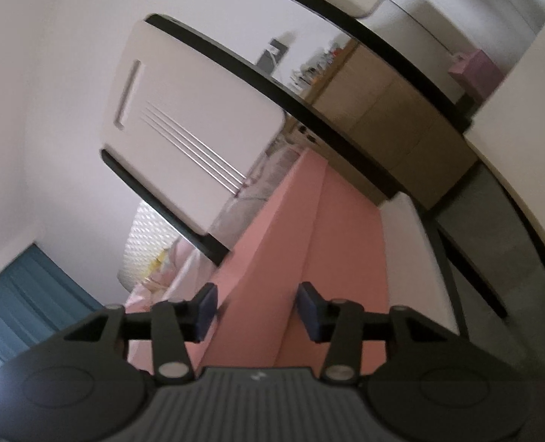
What distance separates the spot at pixel (36, 166) from the spot at pixel (48, 91) in centimeters? About 79.6 centimetres, straight-line.
Which has more distance from the camera: the spot at pixel (36, 166) or the spot at pixel (48, 91)? It would be the spot at pixel (36, 166).
Is the spot at pixel (411, 90) nearer the camera than the spot at pixel (214, 438), or is it the reverse? The spot at pixel (214, 438) is the nearer one.
